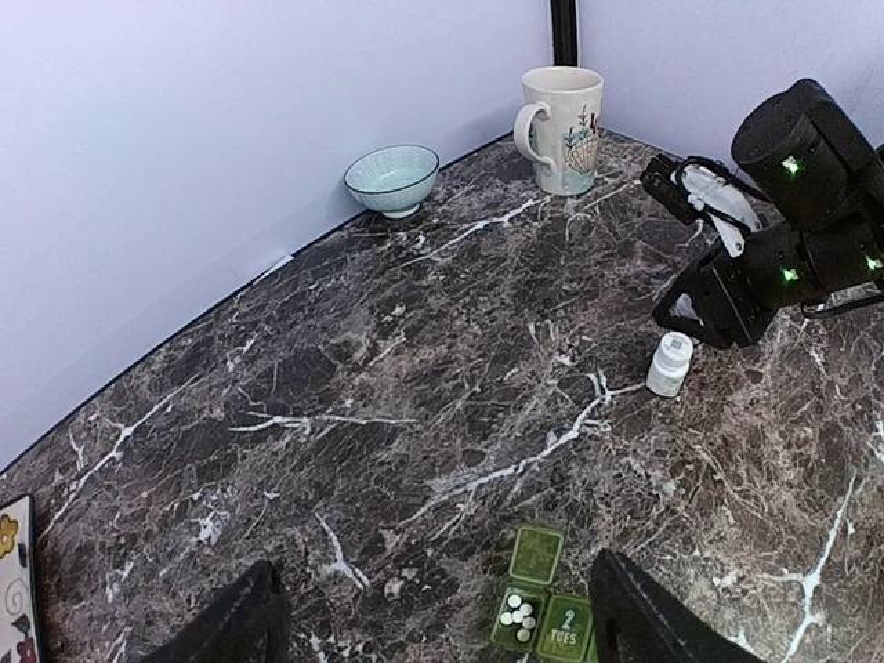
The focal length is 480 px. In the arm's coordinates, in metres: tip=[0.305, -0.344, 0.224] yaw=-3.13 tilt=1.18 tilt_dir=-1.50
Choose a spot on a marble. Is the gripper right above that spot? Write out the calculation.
Marble: at (424, 390)
Where the gripper would land: (487, 655)
Offset right in the image ≈ -0.040 m
Offset up in the image ≈ 0.208 m
Image right, in the arm's axes = (cos(yaw), sin(yaw)) = (cos(-3.13), sin(-3.13)) = (-1.000, -0.012)
Image up, in the arm's axes = (-sin(yaw), cos(yaw)) = (0.012, -1.000)
Move = offset right × image right + offset up × image up = -0.040 × (-1.000, -0.012) + 0.208 × (0.012, -1.000) = (0.042, -0.208) m
New position = tip + move = (0.305, -0.344) + (0.042, -0.208) = (0.347, -0.552) m
Length of the move = √(0.042² + (-0.208)²) = 0.212 m
Lined up (within 0.02 m)? 0.212 ≥ 0.02, so no
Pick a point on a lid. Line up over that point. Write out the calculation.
Lid: at (539, 544)
Where the gripper would land: (487, 655)
Offset right in the image ≈ 0.035 m
Offset up in the image ≈ 0.060 m
Image right, in the arm's axes = (cos(yaw), sin(yaw)) = (cos(-3.13), sin(-3.13)) = (-1.000, -0.012)
Image up, in the arm's axes = (-sin(yaw), cos(yaw)) = (0.012, -1.000)
Move = offset right × image right + offset up × image up = 0.035 × (-1.000, -0.012) + 0.060 × (0.012, -1.000) = (-0.034, -0.060) m
New position = tip + move = (0.305, -0.344) + (-0.034, -0.060) = (0.271, -0.404) m
Length of the move = √((-0.034)² + (-0.060)²) = 0.069 m
Lined up before the move (within 0.02 m)? 0.069 ≥ 0.02, so no
